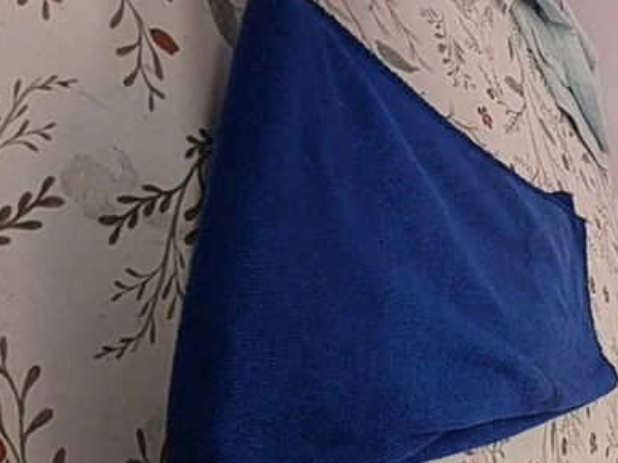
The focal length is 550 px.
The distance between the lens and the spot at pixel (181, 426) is 12.8 centimetres.
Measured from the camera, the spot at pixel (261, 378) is 14.6 centimetres away.
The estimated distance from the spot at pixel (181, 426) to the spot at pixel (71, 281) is 4.6 centimetres.
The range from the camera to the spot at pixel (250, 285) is 15.4 centimetres.
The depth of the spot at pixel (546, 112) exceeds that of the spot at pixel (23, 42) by 30.6 centimetres.
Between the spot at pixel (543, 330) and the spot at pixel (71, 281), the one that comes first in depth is the spot at pixel (71, 281).
